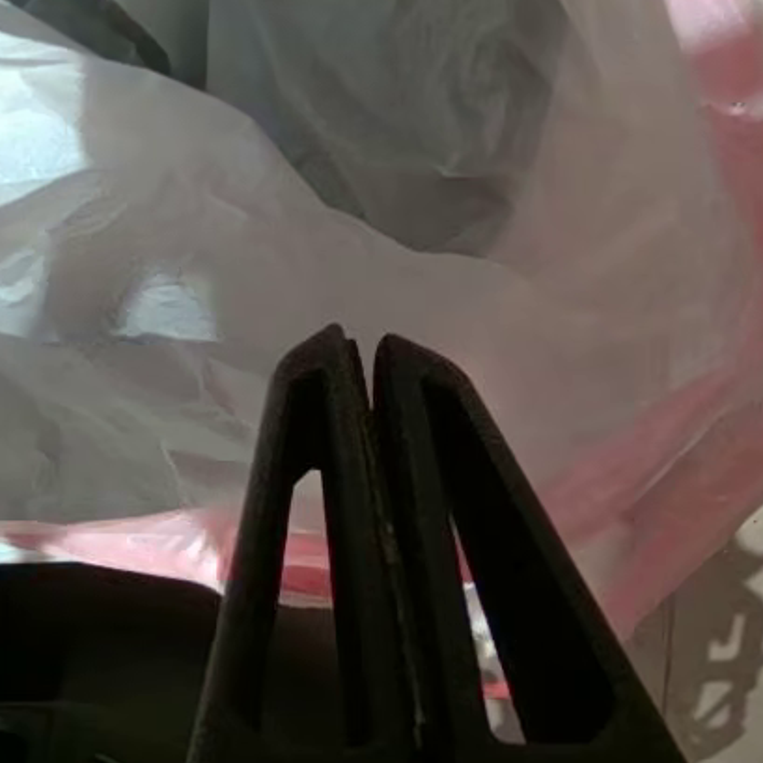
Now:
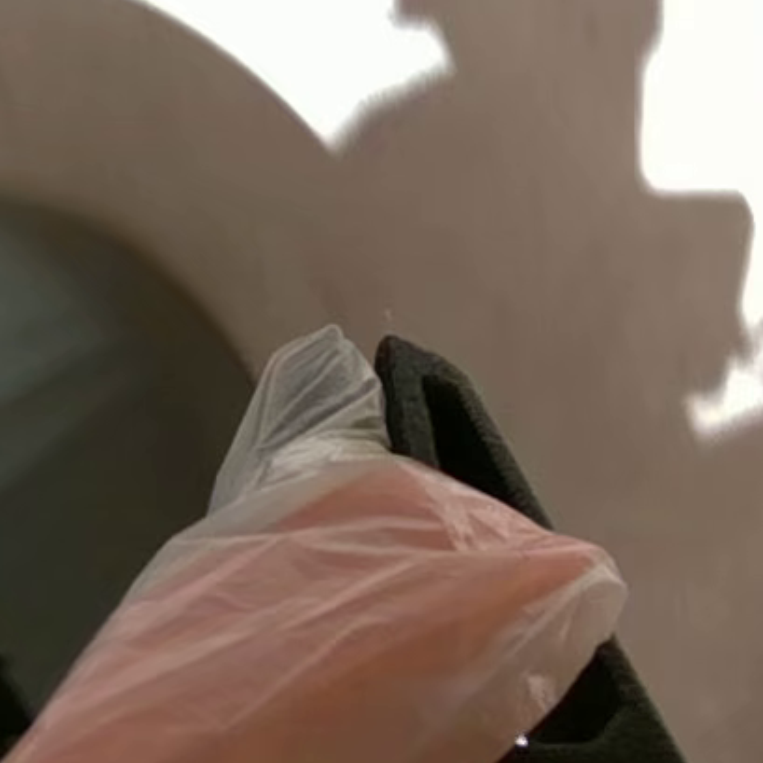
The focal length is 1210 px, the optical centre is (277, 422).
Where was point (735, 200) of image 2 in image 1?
out of view
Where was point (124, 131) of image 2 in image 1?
out of view
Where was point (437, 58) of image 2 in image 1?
out of view
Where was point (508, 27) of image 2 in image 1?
out of view
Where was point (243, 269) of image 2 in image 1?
out of view
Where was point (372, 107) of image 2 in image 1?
out of view
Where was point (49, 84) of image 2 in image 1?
out of view
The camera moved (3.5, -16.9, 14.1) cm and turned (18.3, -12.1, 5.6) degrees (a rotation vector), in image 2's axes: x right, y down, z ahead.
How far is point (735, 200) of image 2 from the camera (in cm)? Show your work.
Match in image 1: out of view, so can't triangulate
Estimated depth ~ 29.0 cm
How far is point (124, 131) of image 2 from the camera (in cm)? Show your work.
Match in image 1: out of view, so can't triangulate
Estimated depth ~ 31.1 cm
